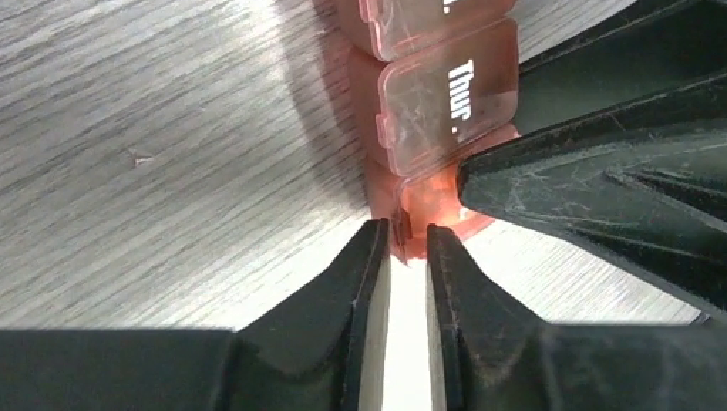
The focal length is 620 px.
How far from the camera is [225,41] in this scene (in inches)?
4.85

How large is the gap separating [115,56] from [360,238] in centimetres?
5.8

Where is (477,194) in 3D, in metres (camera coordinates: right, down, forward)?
(0.026, -0.003, 0.140)

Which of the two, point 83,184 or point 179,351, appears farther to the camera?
point 83,184

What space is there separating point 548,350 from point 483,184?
0.103 m

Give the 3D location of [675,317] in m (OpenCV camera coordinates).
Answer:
(0.190, 0.069, 0.366)

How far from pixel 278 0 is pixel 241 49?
0.012 meters

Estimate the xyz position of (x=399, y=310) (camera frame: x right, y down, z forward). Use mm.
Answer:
(12, 33, 199)

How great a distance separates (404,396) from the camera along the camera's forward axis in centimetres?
22.6

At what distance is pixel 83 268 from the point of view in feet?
0.427

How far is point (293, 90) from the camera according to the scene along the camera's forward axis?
138 millimetres

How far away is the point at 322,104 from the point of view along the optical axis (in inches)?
5.67

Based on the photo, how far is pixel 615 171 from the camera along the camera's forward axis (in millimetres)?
125

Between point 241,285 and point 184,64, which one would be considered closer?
point 184,64

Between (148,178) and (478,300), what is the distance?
2.90 inches

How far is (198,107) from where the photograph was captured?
127mm

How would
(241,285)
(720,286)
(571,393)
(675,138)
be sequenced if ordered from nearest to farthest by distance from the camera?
(571,393)
(675,138)
(720,286)
(241,285)

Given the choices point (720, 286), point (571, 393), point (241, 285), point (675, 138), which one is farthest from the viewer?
point (241, 285)

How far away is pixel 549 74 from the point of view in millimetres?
149

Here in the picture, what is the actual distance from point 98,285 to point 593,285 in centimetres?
21.7

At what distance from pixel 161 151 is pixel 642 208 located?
0.337 ft

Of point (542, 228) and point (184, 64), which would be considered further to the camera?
point (542, 228)

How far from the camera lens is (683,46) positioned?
135 mm
